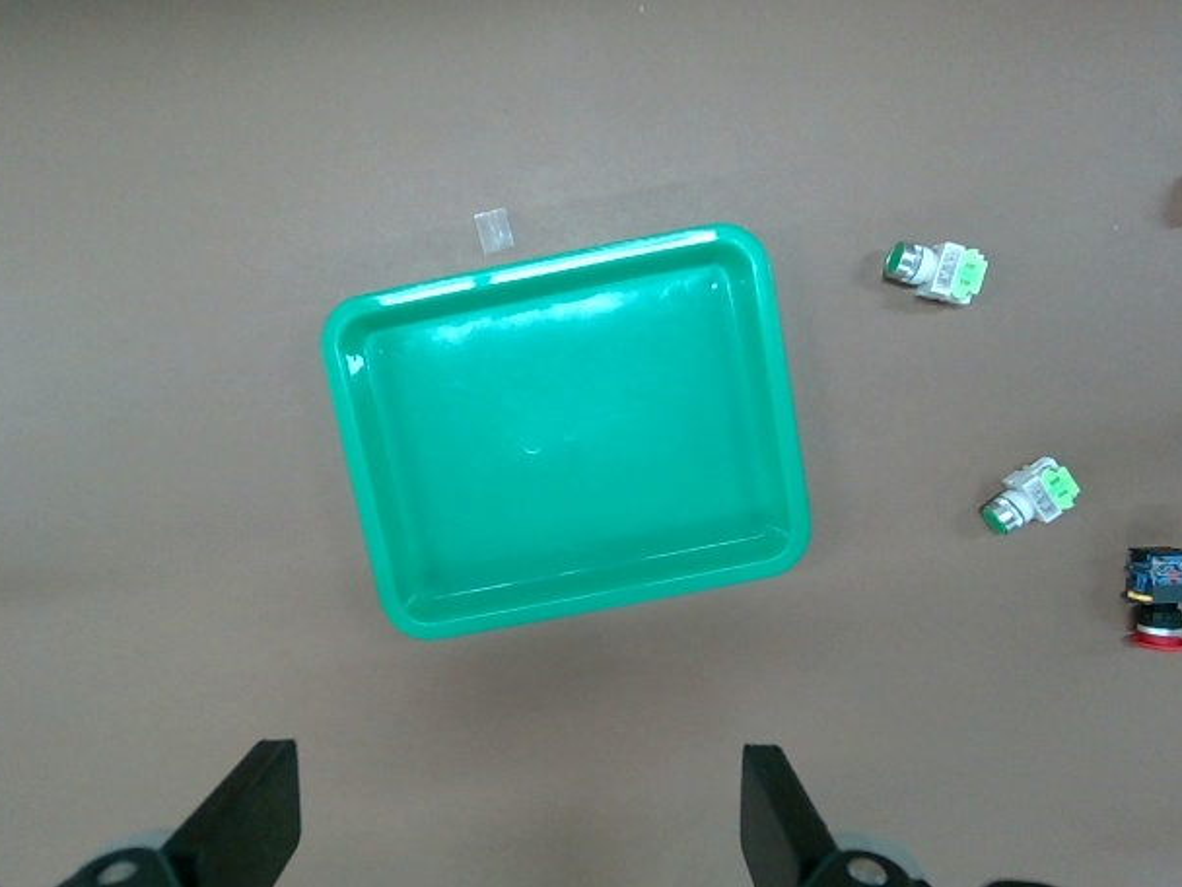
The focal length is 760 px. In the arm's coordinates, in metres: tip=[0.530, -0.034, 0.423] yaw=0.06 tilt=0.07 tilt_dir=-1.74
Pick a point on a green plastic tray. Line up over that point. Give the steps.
Green plastic tray: pixel (570, 428)
Spot straight below the gripper: (566, 464)
Gap right in the picture ≈ 0.004 m
Gap up in the picture ≈ 0.029 m
Picture right, in the arm's axes = (cos(yaw), sin(yaw)) = (cos(0.06), sin(0.06)) = (0.998, 0.060)
Picture up, in the arm's axes = (-sin(yaw), cos(yaw)) = (-0.060, 0.998)
Move = gap right × picture right + gap up × picture up = 0.004 × (0.998, 0.060) + 0.029 × (-0.060, 0.998) = (0.002, 0.029) m
Target = tip + move = (0.530, -0.034) + (0.002, 0.029) = (0.532, -0.005) m
Length of the move = √(0.002² + 0.029²) = 0.029 m
Lined up before the move (within 0.02 m)? 0.029 ≥ 0.02, so no
